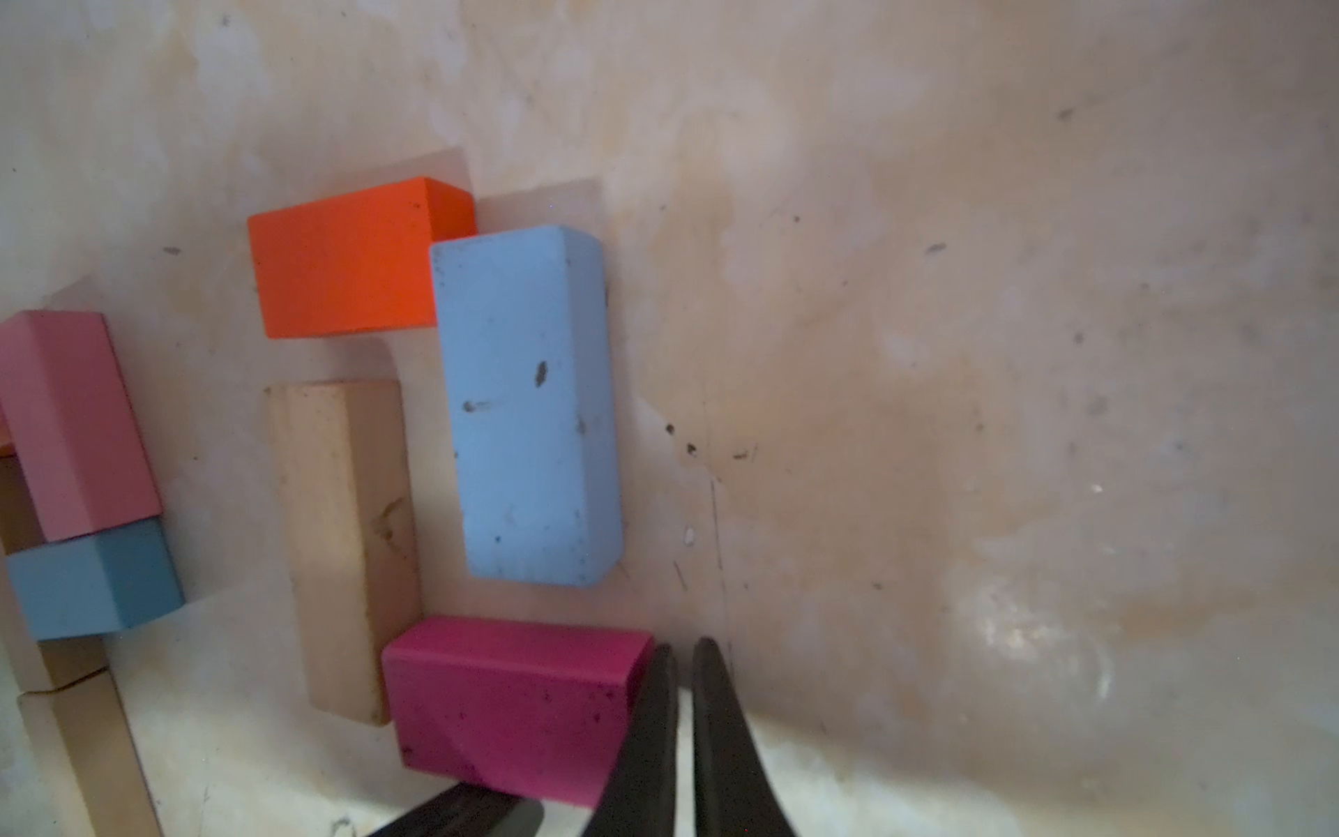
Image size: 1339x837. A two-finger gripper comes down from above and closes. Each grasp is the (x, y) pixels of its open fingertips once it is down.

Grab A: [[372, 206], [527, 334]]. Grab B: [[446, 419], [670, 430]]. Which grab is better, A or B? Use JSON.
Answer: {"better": "B", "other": "too_narrow"}

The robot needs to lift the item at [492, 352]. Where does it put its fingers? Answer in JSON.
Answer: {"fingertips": [[408, 148], [478, 589]]}

